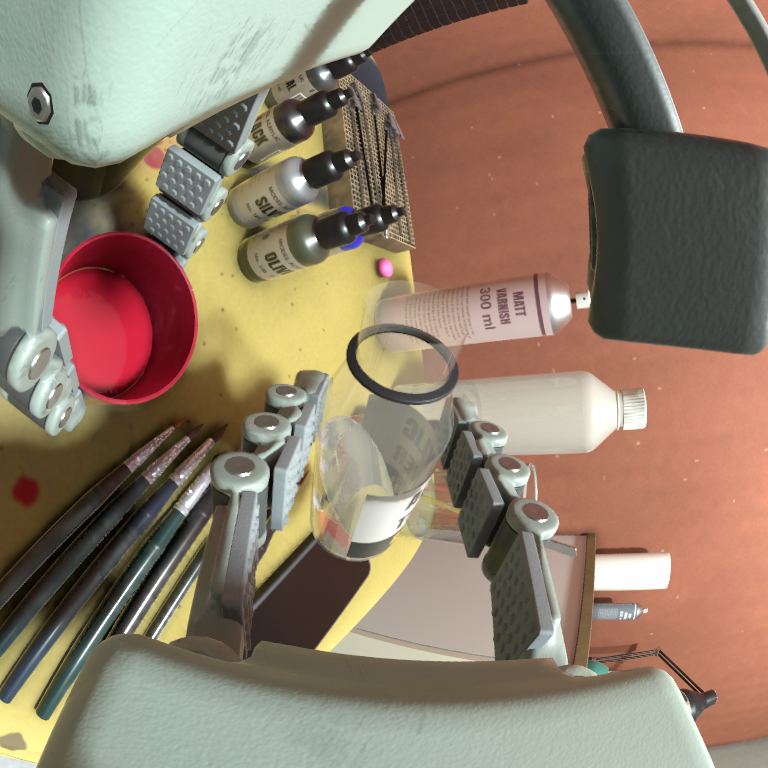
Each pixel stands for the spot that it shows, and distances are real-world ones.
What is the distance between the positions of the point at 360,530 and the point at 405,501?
2.9 centimetres

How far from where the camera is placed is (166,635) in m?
0.149

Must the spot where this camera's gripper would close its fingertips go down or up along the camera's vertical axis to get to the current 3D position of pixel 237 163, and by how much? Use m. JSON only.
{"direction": "up", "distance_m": 0.088}

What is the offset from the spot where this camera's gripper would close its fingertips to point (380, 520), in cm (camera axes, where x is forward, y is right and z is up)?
(0.8, -0.1, -4.0)

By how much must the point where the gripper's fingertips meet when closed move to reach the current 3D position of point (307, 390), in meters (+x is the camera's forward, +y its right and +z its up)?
(-0.010, -0.027, 0.015)

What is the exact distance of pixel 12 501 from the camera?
9.9cm

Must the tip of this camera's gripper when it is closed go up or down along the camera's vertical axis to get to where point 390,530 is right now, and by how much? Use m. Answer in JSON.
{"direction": "down", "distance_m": 0.050}

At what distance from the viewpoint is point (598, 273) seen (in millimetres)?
36

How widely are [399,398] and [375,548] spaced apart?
0.106 meters

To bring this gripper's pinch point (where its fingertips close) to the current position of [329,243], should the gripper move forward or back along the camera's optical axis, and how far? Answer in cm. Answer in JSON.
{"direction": "forward", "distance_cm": 4.7}

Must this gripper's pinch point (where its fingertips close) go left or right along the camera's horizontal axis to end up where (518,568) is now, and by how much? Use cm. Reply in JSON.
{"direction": "right", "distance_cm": 3.1}

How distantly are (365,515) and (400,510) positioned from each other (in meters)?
0.015

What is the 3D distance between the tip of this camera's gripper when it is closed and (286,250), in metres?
0.116

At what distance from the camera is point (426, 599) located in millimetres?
864

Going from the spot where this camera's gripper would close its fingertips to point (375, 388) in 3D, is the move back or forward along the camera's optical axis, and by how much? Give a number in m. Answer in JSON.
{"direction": "back", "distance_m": 0.034}

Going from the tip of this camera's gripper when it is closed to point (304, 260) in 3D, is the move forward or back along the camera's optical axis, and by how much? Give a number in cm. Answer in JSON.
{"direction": "forward", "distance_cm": 5.3}

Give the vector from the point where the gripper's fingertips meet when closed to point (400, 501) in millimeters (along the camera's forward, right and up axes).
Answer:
(-1, 7, -29)

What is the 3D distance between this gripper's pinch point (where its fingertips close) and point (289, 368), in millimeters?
127

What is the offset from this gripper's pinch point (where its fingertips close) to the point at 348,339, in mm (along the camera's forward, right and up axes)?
(170, -29, 54)

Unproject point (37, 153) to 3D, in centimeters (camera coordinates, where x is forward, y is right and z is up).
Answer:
(3.1, -4.7, 3.1)
